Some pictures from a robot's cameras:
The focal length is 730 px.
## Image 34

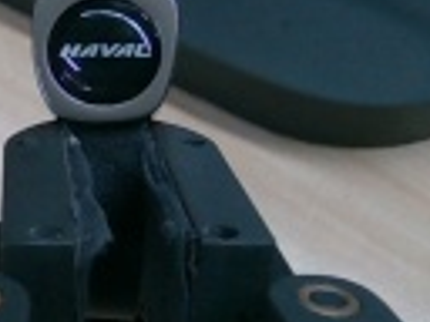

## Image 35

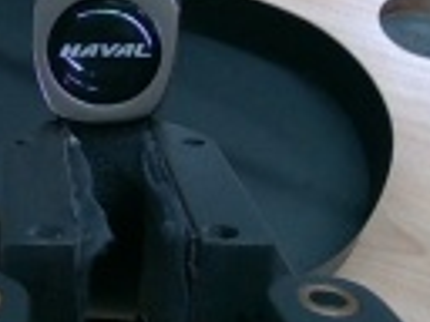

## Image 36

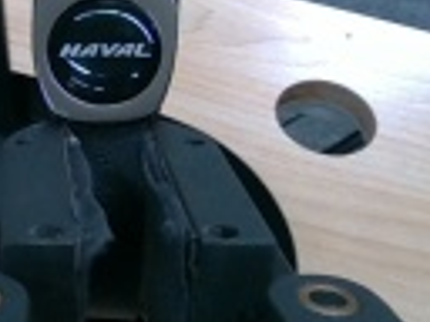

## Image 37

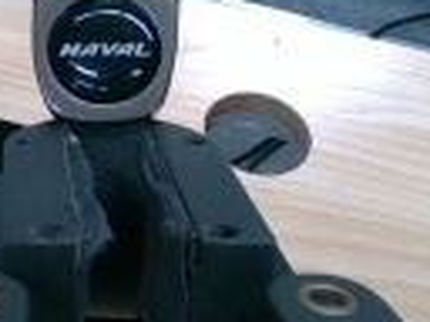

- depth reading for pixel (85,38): 0.106 metres.
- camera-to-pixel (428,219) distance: 0.346 metres.
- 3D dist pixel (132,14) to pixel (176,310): 0.045 metres.
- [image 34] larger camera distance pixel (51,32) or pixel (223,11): Pixel (223,11).
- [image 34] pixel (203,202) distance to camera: 0.088 metres.
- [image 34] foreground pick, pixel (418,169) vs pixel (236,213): Pixel (236,213).
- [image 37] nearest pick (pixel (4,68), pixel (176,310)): Pixel (176,310).
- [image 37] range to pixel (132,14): 0.106 metres.
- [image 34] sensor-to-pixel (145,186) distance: 0.095 metres.
